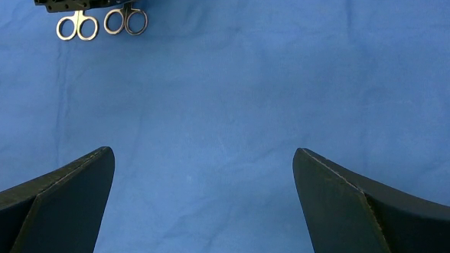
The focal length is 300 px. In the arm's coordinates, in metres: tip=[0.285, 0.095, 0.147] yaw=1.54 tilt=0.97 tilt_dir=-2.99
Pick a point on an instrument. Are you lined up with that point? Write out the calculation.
Instrument: pixel (125, 12)
Where the gripper would land if lowered vertically: (238, 142)
Offset right in the picture: about -0.122 m
Offset up in the picture: about 0.140 m
Picture right, in the arm's axes = (cos(yaw), sin(yaw)) = (cos(1.54), sin(1.54)) = (0.031, 1.000)
Picture up, in the arm's axes = (-sin(yaw), cos(yaw)) = (-1.000, 0.031)
Move = offset right * picture right + offset up * picture up = -0.122 * (0.031, 1.000) + 0.140 * (-1.000, 0.031) = (-0.144, -0.118) m
New position = tip + move = (0.285, 0.095) + (-0.144, -0.118) = (0.141, -0.023) m
Length of the move = sqrt((-0.144)^2 + (-0.118)^2) = 0.186 m
Lined up (within 0.02 m)? 0.186 >= 0.02, so no
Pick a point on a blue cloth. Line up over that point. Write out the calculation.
Blue cloth: pixel (291, 39)
Where the gripper would land if lowered vertically: (238, 142)
Offset right in the picture: about 0.051 m
Offset up in the picture: about 0.099 m
Picture right, in the arm's axes = (cos(yaw), sin(yaw)) = (cos(1.54), sin(1.54)) = (0.031, 1.000)
Picture up, in the arm's axes = (-sin(yaw), cos(yaw)) = (-1.000, 0.031)
Move = offset right * picture right + offset up * picture up = 0.051 * (0.031, 1.000) + 0.099 * (-1.000, 0.031) = (-0.097, 0.054) m
New position = tip + move = (0.285, 0.095) + (-0.097, 0.054) = (0.188, 0.149) m
Length of the move = sqrt((-0.097)^2 + 0.054^2) = 0.111 m
Lined up before the move (within 0.02 m)? 0.111 >= 0.02, so no
